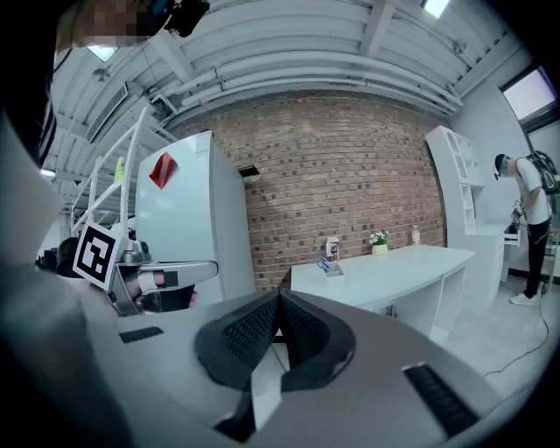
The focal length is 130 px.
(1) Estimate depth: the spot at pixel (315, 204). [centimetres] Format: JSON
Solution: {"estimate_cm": 102.8}
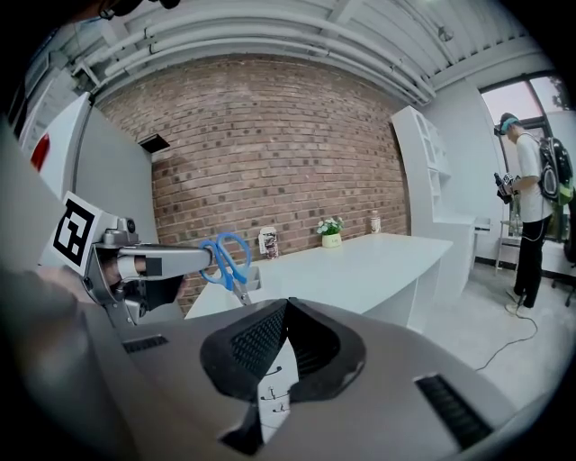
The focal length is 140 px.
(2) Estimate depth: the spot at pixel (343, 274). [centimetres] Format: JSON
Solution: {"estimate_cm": 47.6}
